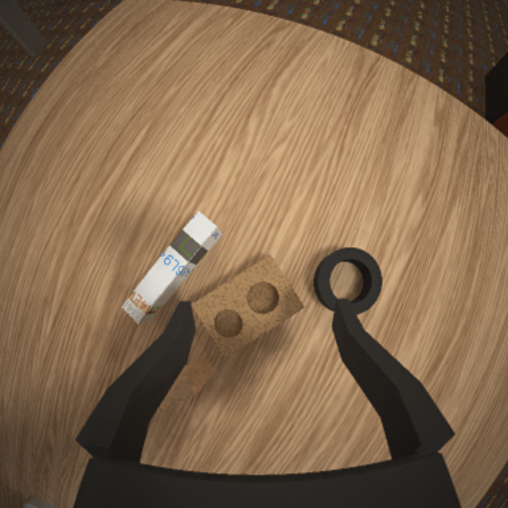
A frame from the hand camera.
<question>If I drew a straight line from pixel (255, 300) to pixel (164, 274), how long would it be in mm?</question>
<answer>68 mm.</answer>
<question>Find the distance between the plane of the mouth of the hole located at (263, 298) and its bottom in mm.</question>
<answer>11 mm.</answer>
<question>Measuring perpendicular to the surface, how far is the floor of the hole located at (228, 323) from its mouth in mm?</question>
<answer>10 mm.</answer>
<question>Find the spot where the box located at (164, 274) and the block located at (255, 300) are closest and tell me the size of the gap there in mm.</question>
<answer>19 mm.</answer>
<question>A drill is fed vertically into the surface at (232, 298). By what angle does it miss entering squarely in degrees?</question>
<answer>0°.</answer>
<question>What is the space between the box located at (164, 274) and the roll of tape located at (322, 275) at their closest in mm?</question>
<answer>77 mm.</answer>
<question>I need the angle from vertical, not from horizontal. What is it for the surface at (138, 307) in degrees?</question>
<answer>89°.</answer>
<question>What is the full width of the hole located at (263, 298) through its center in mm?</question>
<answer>22 mm.</answer>
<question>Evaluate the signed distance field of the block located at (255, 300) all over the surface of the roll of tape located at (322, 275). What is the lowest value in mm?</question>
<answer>14 mm.</answer>
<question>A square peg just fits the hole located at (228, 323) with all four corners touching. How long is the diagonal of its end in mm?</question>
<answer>20 mm.</answer>
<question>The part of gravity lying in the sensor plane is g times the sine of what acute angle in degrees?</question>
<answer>8°.</answer>
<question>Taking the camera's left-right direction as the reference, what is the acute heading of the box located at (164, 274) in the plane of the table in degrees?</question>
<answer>50°.</answer>
